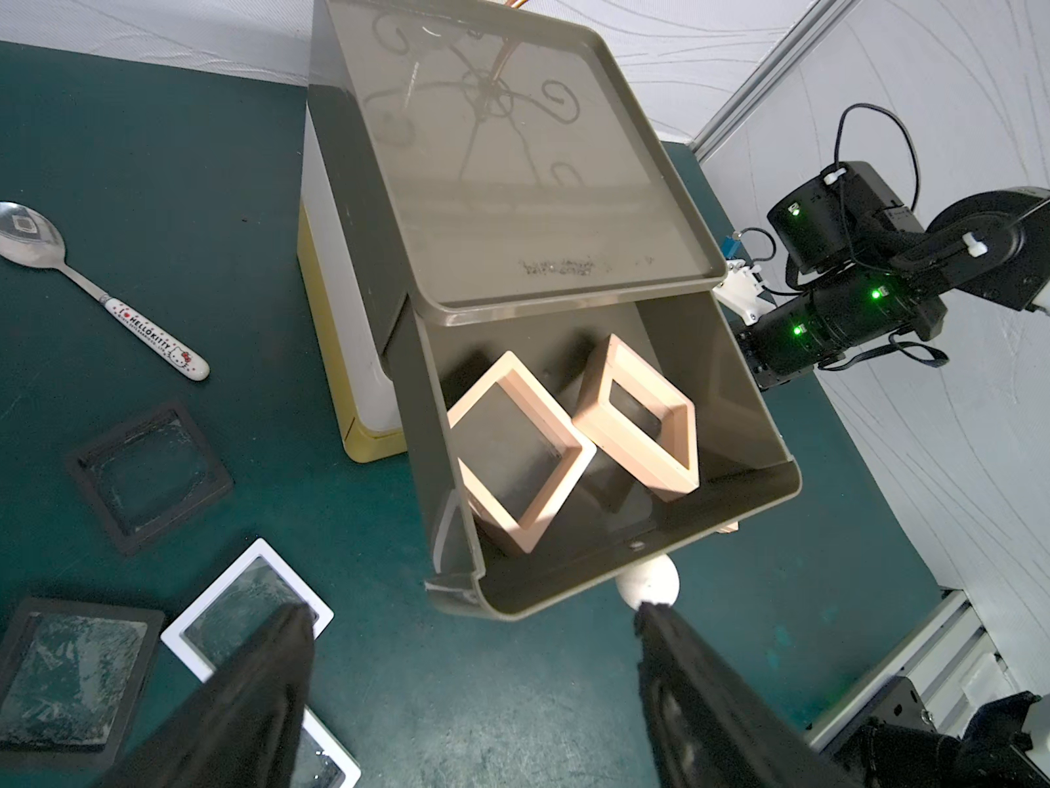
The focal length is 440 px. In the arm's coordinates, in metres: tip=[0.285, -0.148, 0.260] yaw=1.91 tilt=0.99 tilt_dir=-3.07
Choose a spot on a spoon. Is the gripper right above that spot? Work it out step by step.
Spoon: pixel (91, 285)
Where the gripper would land: (338, 626)
Error right in the picture ≈ -0.199 m
Error up in the picture ≈ 0.202 m
Picture right, in the arm's axes = (cos(yaw), sin(yaw)) = (cos(1.91), sin(1.91)) = (-0.333, 0.943)
Picture up, in the arm's axes = (-sin(yaw), cos(yaw)) = (-0.943, -0.333)
Move = error right * picture right + error up * picture up = -0.199 * (-0.333, 0.943) + 0.202 * (-0.943, -0.333) = (-0.124, -0.255) m
Goal = tip + move = (0.285, -0.148) + (-0.124, -0.255) = (0.161, -0.403) m
Distance to move = sqrt((-0.124)^2 + (-0.255)^2) = 0.284 m
Lined up (within 0.02 m)? 0.284 >= 0.02, so no
